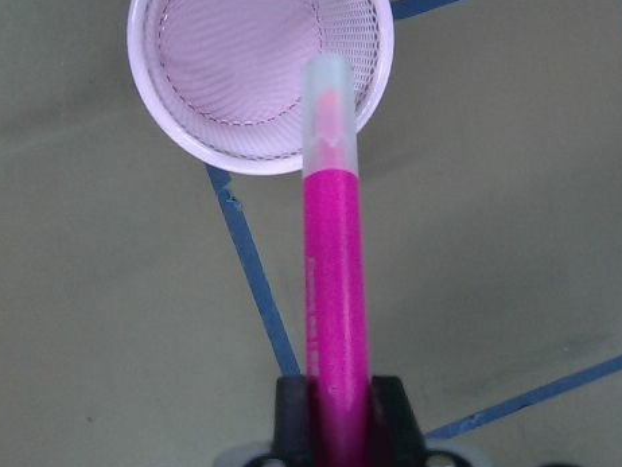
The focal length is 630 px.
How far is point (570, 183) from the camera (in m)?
0.35
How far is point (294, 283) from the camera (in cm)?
33.8
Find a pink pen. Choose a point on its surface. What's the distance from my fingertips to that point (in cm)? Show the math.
Where the fingertips would meet: at (338, 416), depth ≈ 16.0 cm
Pink pen: at (338, 373), depth ≈ 14.5 cm
Forward = object depth - fingertip depth = 14.5 - 16.0 = -1.5 cm
Right of the fingertips ≈ -0.1 cm
Down from the fingertips ≈ -1.5 cm
Straight-line distance = √(forward² + right² + down²) = √((-1.5)² + (-0.1)² + (-1.5)²) = 2.1 cm
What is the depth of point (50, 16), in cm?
28.8
